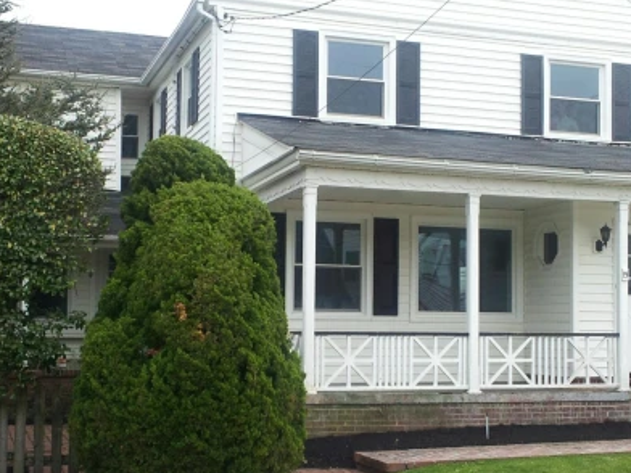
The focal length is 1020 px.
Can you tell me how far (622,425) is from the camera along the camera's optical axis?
43.6 ft

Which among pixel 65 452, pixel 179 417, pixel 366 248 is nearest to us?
pixel 179 417

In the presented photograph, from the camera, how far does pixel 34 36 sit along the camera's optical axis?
69.3ft

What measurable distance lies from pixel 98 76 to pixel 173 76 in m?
1.49

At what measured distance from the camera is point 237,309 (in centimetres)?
846

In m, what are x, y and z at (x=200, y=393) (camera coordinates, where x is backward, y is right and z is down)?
(-8.15, -0.93, 1.26)

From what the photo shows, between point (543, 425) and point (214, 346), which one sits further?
point (543, 425)

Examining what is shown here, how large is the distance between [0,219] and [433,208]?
26.5 feet

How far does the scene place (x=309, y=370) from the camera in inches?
491

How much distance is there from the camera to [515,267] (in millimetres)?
16276

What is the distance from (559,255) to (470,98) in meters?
2.94

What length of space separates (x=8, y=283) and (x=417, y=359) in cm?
641

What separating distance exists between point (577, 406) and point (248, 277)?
6.45 metres

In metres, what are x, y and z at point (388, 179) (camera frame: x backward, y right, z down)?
(-13.00, 0.93, -0.72)

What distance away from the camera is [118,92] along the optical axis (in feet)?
63.4

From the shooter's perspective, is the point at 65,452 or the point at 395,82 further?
the point at 395,82

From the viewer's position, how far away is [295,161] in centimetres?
1251

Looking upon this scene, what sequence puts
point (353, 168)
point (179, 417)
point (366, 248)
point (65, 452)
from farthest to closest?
point (366, 248), point (353, 168), point (65, 452), point (179, 417)

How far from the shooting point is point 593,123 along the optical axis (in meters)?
17.1

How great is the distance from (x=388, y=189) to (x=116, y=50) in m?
10.2

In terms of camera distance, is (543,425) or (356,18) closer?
(543,425)

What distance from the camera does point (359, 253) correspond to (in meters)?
15.4

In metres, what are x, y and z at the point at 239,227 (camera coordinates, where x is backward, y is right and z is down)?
(-8.98, -0.67, -0.08)
